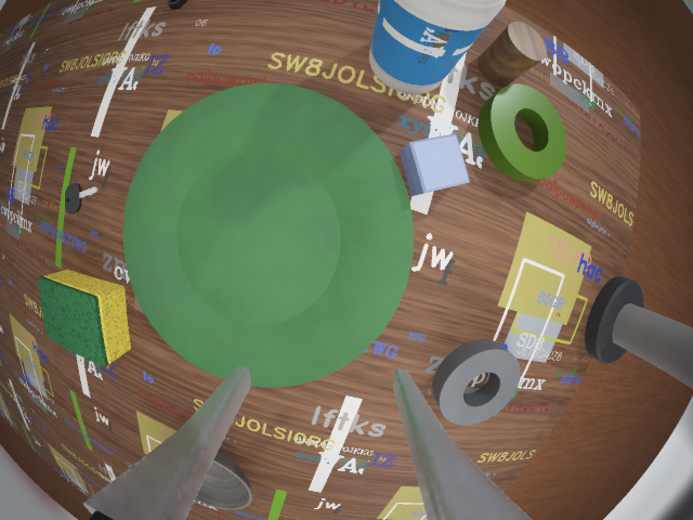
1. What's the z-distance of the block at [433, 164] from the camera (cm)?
14.5 cm
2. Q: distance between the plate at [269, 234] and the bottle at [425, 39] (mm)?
143 mm
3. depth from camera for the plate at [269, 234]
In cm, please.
17.4 cm
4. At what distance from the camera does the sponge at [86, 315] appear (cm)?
14.4 cm
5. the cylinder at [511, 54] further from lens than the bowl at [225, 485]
No
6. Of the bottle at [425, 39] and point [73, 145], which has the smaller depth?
The bottle at [425, 39]
